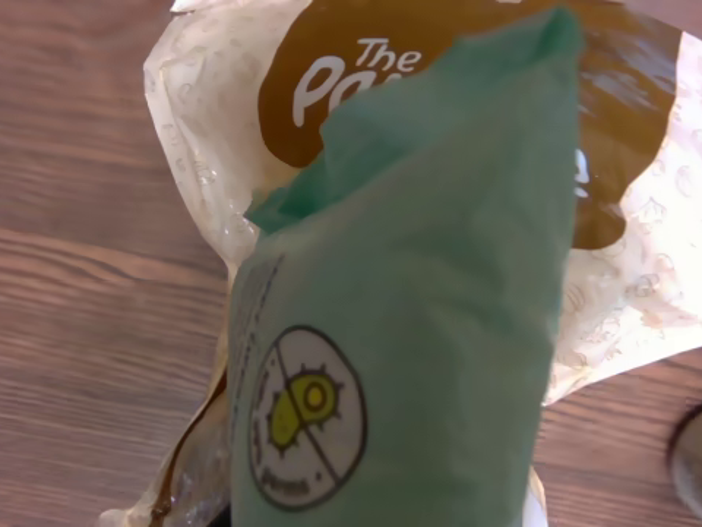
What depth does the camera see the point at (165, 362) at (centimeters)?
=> 24.0 cm
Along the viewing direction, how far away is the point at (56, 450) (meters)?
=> 0.250 m
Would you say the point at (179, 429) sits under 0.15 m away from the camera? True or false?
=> false
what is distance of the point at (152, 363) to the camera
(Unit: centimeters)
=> 24.1 cm
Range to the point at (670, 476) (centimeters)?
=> 24.7 cm
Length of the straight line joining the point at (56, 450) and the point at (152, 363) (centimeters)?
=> 7.3 cm
